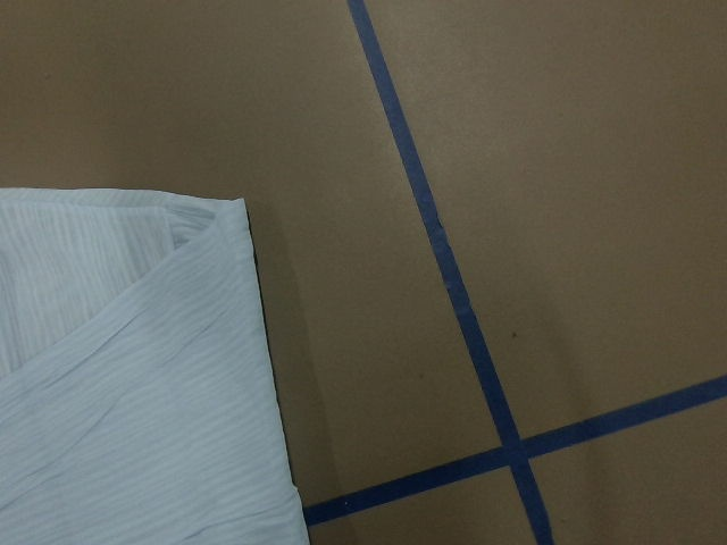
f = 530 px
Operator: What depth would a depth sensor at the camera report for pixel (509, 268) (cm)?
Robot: Approximately 29.1 cm.
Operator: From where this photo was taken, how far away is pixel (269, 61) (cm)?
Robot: Approximately 33.8 cm.
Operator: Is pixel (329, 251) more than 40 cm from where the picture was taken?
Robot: No.
